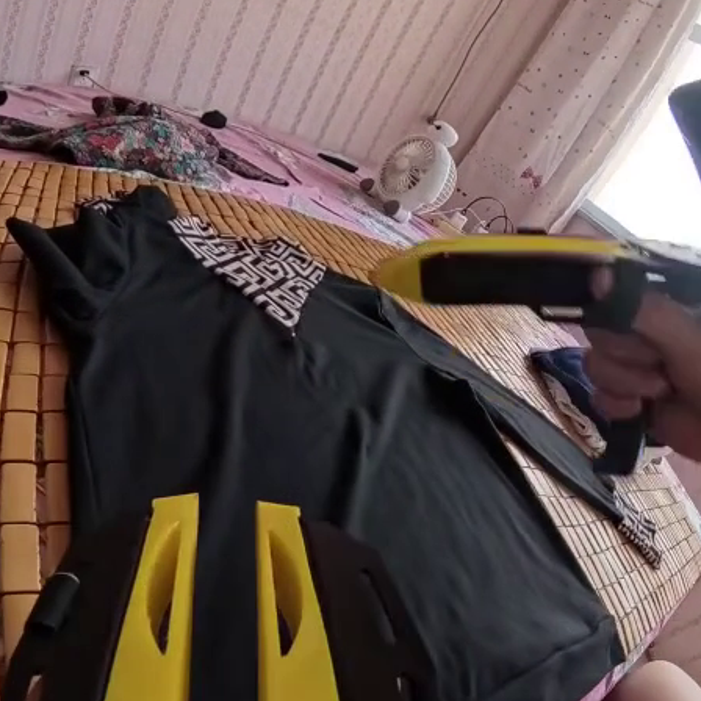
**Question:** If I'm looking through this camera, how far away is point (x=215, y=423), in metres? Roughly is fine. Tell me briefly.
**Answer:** The range from the camera to point (x=215, y=423) is 0.32 m.

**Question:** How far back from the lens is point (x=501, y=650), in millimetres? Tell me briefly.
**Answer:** The z-distance from the camera to point (x=501, y=650) is 285 mm.

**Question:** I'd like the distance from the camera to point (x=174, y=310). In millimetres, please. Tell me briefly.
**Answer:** Measured from the camera, point (x=174, y=310) is 418 mm away.

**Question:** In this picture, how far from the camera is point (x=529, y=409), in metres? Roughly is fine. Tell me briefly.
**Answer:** Along the camera's viewing axis, point (x=529, y=409) is 0.72 m out.

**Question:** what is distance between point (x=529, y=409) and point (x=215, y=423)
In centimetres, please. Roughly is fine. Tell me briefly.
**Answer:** The actual distance between point (x=529, y=409) and point (x=215, y=423) is close to 56 cm.

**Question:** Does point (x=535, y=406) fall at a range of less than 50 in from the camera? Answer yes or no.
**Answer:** yes

